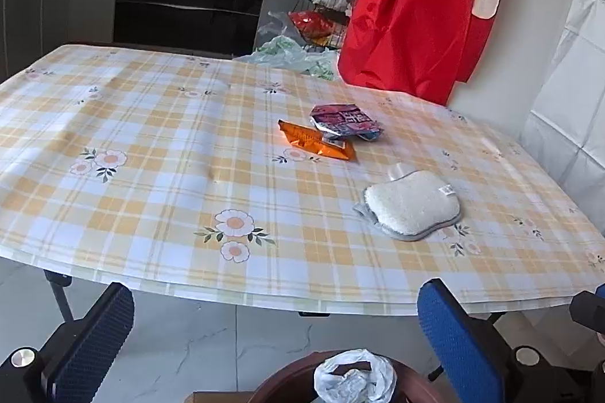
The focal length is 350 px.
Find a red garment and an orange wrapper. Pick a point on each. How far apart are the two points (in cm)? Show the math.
Red garment: at (417, 37), depth ≈ 71.0 cm
Orange wrapper: at (305, 138), depth ≈ 50.0 cm
Offset in the image plane ≈ 38.9 cm
Depth offset = 71.0 - 50.0 = 21.0 cm
Straight-line distance = √(offset in the image plane² + depth offset²) = √(38.9² + 21.0²) = 44.2 cm
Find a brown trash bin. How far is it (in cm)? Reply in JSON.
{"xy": [283, 392], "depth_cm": 32.9}
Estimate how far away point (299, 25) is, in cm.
151.2
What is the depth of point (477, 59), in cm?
70.2
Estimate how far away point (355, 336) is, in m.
0.807
